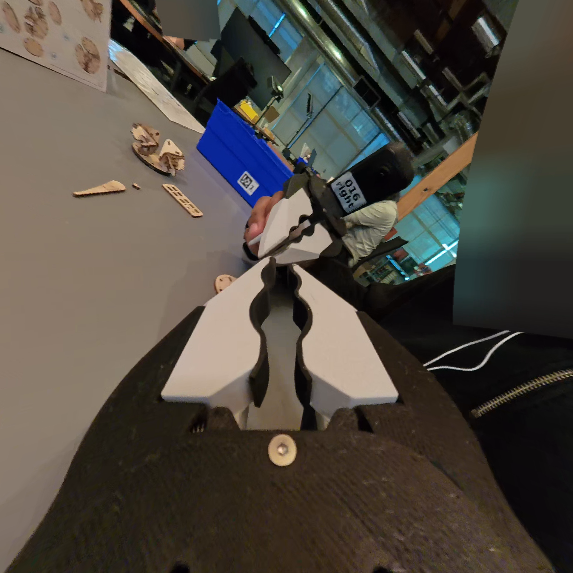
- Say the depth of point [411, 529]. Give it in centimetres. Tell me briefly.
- Point [411, 529] sits 4.0 centimetres from the camera.
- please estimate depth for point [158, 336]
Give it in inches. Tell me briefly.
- Point [158, 336] sits 6.4 inches from the camera.
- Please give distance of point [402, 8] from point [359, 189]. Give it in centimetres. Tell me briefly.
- A straight line from point [402, 8] to point [359, 189] would be 507.0 centimetres long.
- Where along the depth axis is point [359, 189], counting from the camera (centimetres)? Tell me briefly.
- Point [359, 189] has a depth from the camera of 26.1 centimetres.
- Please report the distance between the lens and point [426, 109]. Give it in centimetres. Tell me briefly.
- From the lens, point [426, 109] is about 412.0 centimetres away.
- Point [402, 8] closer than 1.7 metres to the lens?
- No
